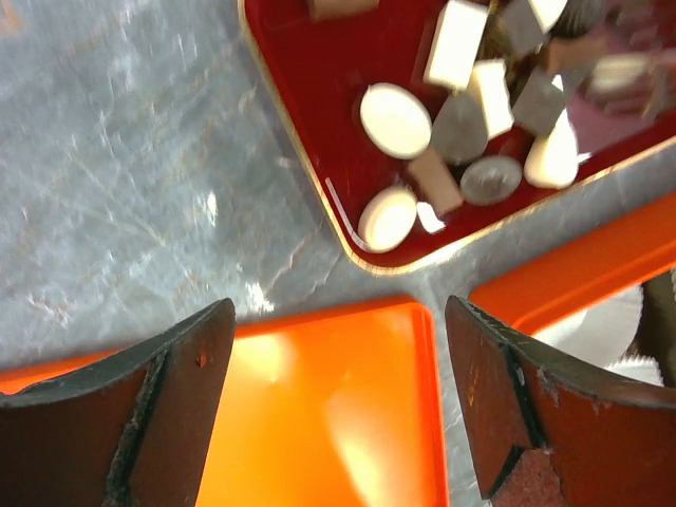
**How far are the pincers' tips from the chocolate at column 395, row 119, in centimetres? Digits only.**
11

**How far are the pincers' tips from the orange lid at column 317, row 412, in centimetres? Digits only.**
14

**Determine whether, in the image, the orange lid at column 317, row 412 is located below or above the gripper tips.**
below

